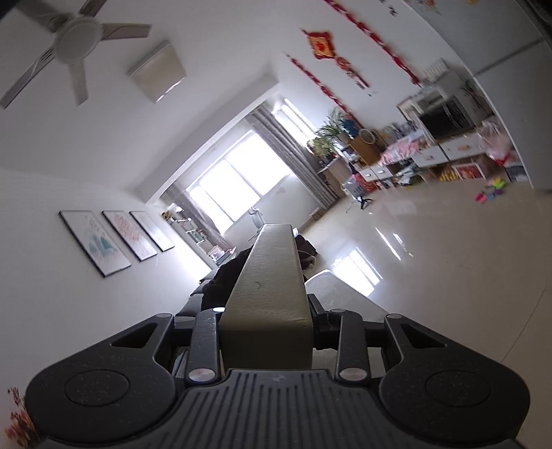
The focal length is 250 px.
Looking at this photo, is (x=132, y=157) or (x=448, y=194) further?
(x=132, y=157)

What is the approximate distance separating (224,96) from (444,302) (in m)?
3.861

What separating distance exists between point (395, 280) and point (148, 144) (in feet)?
11.024

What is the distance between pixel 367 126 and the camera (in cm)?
299.0

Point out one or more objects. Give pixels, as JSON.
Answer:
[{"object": "ceiling fan", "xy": [74, 45]}]

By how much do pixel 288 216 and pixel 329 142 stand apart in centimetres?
182.6

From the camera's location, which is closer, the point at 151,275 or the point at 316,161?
the point at 151,275

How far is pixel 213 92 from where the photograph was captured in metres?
3.195

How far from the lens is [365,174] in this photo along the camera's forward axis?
3467mm

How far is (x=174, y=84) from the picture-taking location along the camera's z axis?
7.856 feet

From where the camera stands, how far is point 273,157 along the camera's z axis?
16.250ft

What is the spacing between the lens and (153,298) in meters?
2.073

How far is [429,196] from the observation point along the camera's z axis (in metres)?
2.192

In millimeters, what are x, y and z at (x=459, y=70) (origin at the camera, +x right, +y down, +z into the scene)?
(1175, -1086, 1091)

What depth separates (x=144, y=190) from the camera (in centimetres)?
388.8

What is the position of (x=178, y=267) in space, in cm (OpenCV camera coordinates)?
(-123.3, 35.8, 308.1)

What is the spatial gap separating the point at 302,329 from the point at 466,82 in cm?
200.5

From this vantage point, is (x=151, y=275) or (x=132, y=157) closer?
(x=151, y=275)
